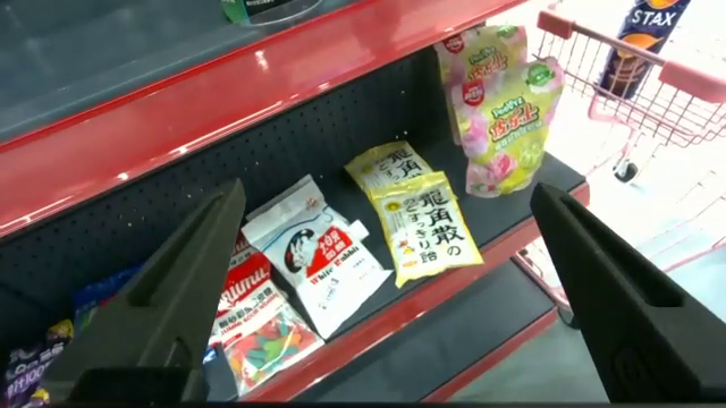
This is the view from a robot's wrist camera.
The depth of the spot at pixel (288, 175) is 67.7 centimetres.
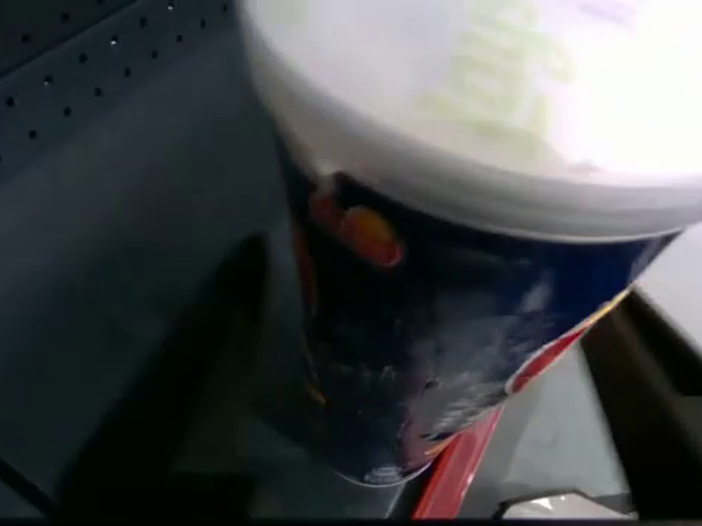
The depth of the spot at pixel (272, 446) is 22.9 centimetres.
